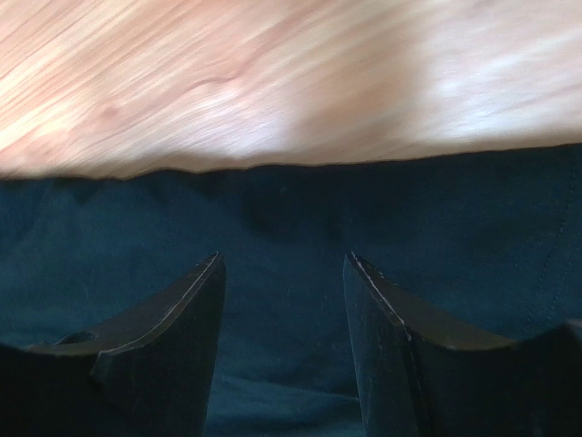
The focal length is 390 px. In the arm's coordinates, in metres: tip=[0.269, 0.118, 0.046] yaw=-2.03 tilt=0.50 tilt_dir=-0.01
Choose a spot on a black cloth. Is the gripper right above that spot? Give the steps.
Black cloth: at (496, 229)
Spot straight below the gripper: (298, 228)
Gap right in the picture ~ 0.079 m
Gap up in the picture ~ 0.009 m
Picture right, in the arm's axes = (cos(yaw), sin(yaw)) = (cos(-2.03), sin(-2.03)) = (-0.443, -0.896)
Picture up, in the arm's axes = (-sin(yaw), cos(yaw)) = (0.896, -0.443)
Move = gap right * picture right + gap up * picture up = 0.079 * (-0.443, -0.896) + 0.009 * (0.896, -0.443) = (-0.027, -0.075) m
Target = tip + move = (0.269, 0.118) + (-0.027, -0.075) = (0.242, 0.043) m
Length of the move = sqrt((-0.027)**2 + (-0.075)**2) = 0.080 m
Lined up (within 0.02 m)? 0.080 >= 0.02, so no
